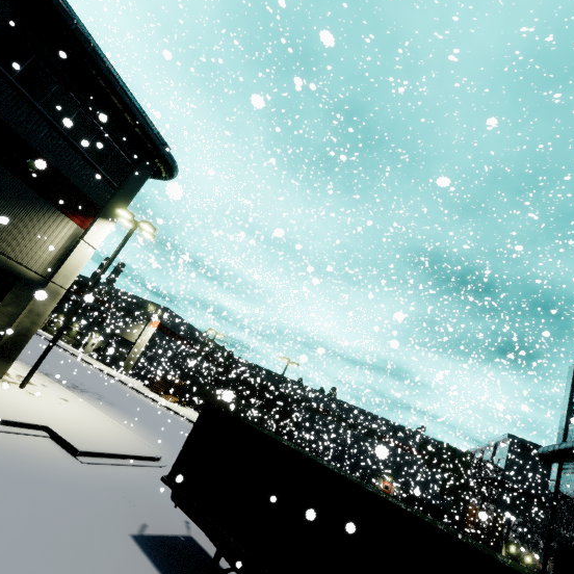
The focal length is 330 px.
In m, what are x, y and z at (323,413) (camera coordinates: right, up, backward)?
(6.02, -21.06, -54.22)

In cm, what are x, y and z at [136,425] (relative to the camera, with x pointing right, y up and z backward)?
(-937, -868, -2027)

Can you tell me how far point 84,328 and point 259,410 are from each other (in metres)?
31.0

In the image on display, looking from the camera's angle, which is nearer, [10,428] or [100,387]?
[10,428]

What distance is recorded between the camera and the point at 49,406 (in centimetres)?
1465

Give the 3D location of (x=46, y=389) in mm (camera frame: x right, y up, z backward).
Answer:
(-12757, -5466, -17310)

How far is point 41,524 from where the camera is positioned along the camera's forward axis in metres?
6.90

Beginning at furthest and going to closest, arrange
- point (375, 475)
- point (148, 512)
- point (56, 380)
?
1. point (375, 475)
2. point (56, 380)
3. point (148, 512)

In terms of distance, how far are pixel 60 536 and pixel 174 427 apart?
2012 cm

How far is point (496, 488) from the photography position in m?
48.3

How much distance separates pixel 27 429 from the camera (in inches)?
448

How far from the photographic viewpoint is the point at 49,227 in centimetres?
1572

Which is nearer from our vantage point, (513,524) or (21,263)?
(21,263)

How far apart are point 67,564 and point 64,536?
3.18 ft

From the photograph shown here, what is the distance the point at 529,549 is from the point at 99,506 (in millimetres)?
25523

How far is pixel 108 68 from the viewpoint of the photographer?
50.1 feet

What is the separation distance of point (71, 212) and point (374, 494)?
58.0 ft

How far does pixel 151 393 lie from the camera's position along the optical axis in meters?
38.9

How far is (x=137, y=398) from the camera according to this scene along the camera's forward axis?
31.7 metres

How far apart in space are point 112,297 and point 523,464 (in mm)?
65739

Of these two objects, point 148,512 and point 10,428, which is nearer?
point 148,512

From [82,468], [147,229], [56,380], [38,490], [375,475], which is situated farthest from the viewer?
[375,475]

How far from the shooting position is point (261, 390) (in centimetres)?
5021
